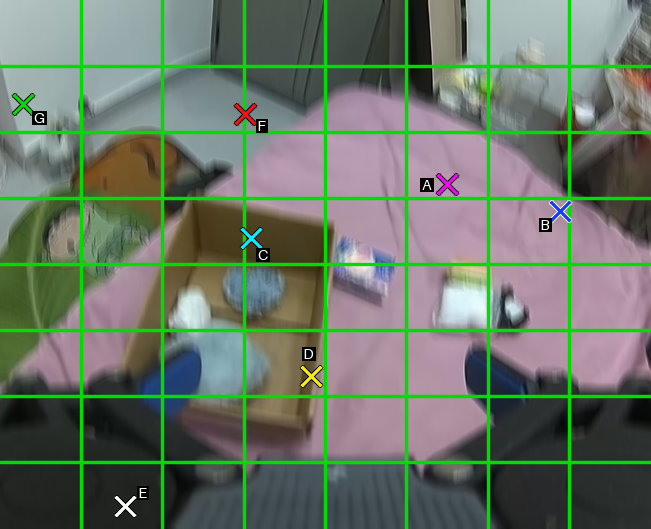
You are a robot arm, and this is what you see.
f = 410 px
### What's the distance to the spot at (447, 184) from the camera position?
61.3 cm

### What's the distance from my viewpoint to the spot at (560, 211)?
63.1 cm

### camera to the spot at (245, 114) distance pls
144.0 cm

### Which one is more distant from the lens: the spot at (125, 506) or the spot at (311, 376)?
the spot at (311, 376)

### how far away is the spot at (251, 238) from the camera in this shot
42.7 cm

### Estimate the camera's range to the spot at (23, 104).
91.4 cm

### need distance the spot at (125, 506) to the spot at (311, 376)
28.2 cm

